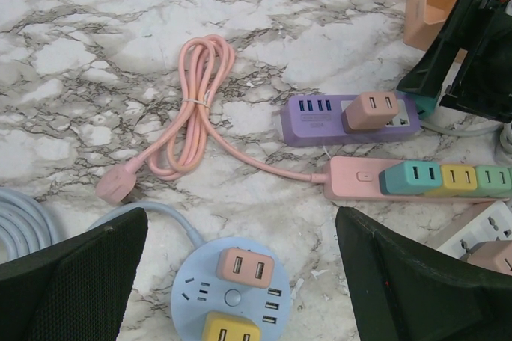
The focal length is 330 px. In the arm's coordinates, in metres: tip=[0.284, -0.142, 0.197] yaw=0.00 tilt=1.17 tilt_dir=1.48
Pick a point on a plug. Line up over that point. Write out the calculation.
Plug: pixel (244, 266)
Going straight down, the gripper lands at: (212, 241)
Error right in the picture: about 0.022 m
Error up in the picture: about -0.023 m
Picture right, in the arm's axes = (cos(yaw), sin(yaw)) = (cos(0.00), sin(0.00)) = (1.000, 0.000)
Picture up, in the arm's axes = (-sin(yaw), cos(yaw)) = (0.000, 1.000)
Move = error right * picture right + error up * picture up = 0.022 * (1.000, 0.000) + (-0.023) * (0.000, 1.000) = (0.022, -0.023) m
New position = tip + move = (0.284, -0.142) + (0.022, -0.023) = (0.306, -0.165) m
Length of the move = sqrt(0.022^2 + (-0.023)^2) = 0.032 m
Lined up before the move (within 0.02 m)? 0.032 >= 0.02, so no
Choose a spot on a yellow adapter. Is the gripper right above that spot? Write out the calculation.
Yellow adapter: pixel (231, 332)
Going straight down, the gripper lands at: (212, 241)
Error right in the picture: about 0.013 m
Error up in the picture: about -0.070 m
Picture right, in the arm's axes = (cos(yaw), sin(yaw)) = (cos(0.00), sin(0.00)) = (1.000, 0.000)
Picture up, in the arm's axes = (-sin(yaw), cos(yaw)) = (0.000, 1.000)
Move = error right * picture right + error up * picture up = 0.013 * (1.000, 0.000) + (-0.070) * (0.000, 1.000) = (0.013, -0.070) m
New position = tip + move = (0.284, -0.142) + (0.013, -0.070) = (0.297, -0.212) m
Length of the move = sqrt(0.013^2 + (-0.070)^2) = 0.071 m
Lined up (within 0.02 m)? 0.071 >= 0.02, so no
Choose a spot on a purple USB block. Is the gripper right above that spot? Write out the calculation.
Purple USB block: pixel (313, 126)
Going straight down, the gripper lands at: (212, 241)
Error right in the picture: about 0.103 m
Error up in the picture: about 0.121 m
Picture right, in the arm's axes = (cos(yaw), sin(yaw)) = (cos(0.00), sin(0.00)) = (1.000, 0.000)
Picture up, in the arm's axes = (-sin(yaw), cos(yaw)) = (0.000, 1.000)
Move = error right * picture right + error up * picture up = 0.103 * (1.000, 0.000) + 0.121 * (0.000, 1.000) = (0.103, 0.121) m
New position = tip + move = (0.284, -0.142) + (0.103, 0.121) = (0.387, -0.021) m
Length of the move = sqrt(0.103^2 + 0.121^2) = 0.159 m
Lined up (within 0.02 m)? 0.159 >= 0.02, so no
